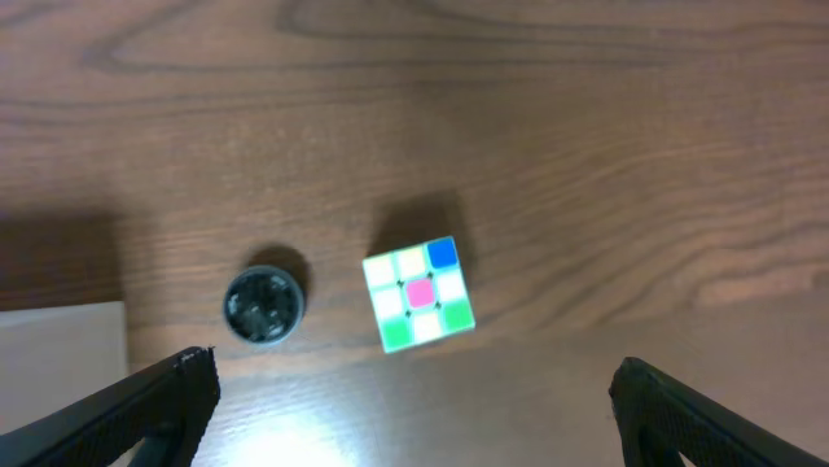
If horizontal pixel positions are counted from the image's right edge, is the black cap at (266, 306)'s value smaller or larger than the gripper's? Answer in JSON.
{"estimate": "larger"}
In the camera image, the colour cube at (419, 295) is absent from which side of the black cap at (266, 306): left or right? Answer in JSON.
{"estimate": "left"}
